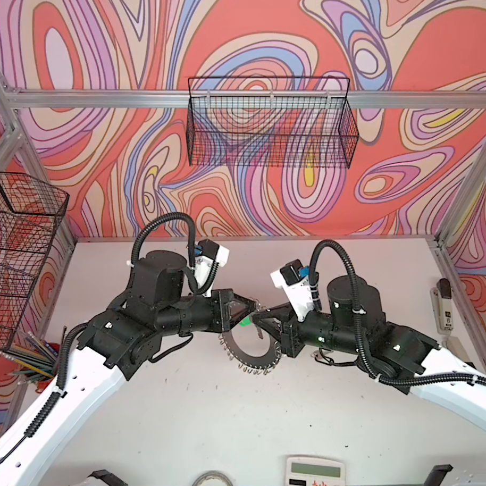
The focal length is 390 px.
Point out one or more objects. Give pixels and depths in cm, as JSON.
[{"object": "white stapler", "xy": [443, 293], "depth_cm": 105.7}]
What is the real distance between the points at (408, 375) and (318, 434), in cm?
41.0
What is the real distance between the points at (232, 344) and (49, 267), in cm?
71.0
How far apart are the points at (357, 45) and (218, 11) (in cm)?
31.4
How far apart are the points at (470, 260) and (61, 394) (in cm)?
114.5
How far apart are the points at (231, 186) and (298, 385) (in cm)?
59.4
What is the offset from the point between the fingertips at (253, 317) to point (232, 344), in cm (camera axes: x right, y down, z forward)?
-4.0, 5.8, 5.3
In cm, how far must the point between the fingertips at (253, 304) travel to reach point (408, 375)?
27.3
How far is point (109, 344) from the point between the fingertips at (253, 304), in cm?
27.3
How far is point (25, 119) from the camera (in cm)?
97.2
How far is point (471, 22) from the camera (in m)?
0.833
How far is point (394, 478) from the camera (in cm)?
79.8
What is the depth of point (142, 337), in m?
0.497
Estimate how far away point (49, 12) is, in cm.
80.6
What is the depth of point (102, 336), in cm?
48.7
